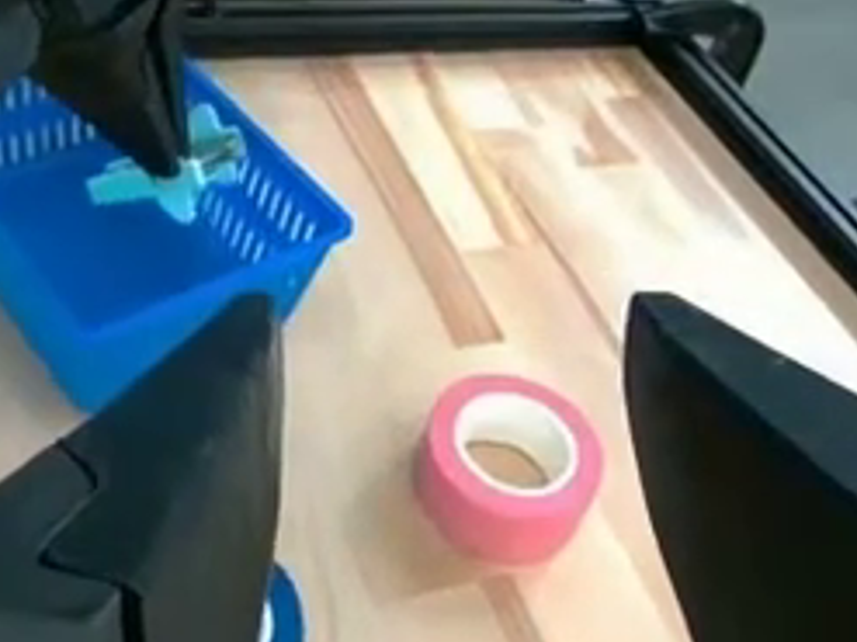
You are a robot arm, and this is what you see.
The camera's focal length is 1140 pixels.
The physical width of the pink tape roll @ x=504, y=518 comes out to 5.7 cm.
